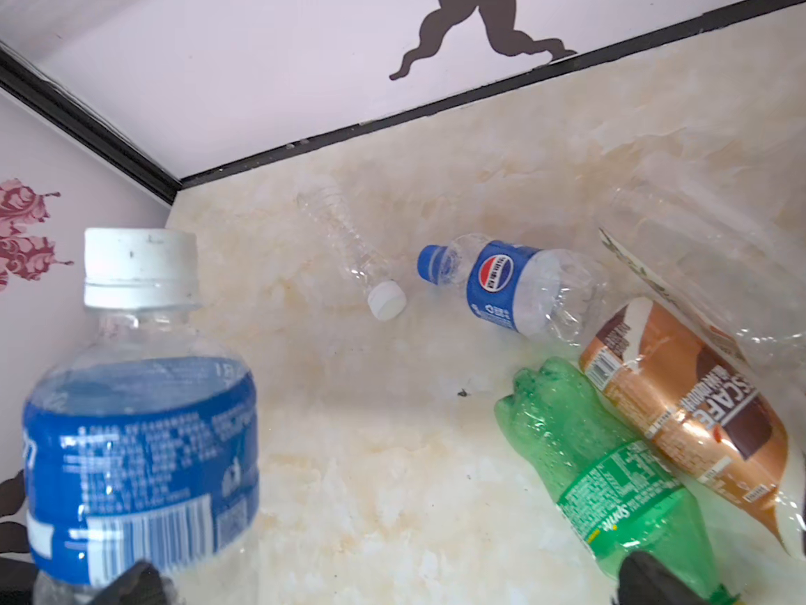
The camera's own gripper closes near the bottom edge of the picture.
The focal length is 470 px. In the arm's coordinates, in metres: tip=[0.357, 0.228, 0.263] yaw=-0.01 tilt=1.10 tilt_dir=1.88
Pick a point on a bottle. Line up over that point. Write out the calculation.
Bottle: pixel (141, 440)
Going straight down, the gripper lands at: (601, 599)
Offset right in the picture ~ -0.055 m
Offset up in the picture ~ 0.029 m
Picture right, in the arm's axes = (cos(yaw), sin(yaw)) = (cos(-0.01), sin(-0.01)) = (1.000, -0.010)
Picture up, in the arm's axes = (-sin(yaw), cos(yaw)) = (0.010, 1.000)
Move = offset right * picture right + offset up * picture up = -0.055 * (1.000, -0.010) + 0.029 * (0.010, 1.000) = (-0.055, 0.030) m
Target = tip + move = (0.357, 0.228) + (-0.055, 0.030) = (0.302, 0.258) m
Distance to move = sqrt((-0.055)**2 + 0.030**2) = 0.063 m
Lined up already (within 0.02 m)? 0.063 >= 0.02, so no
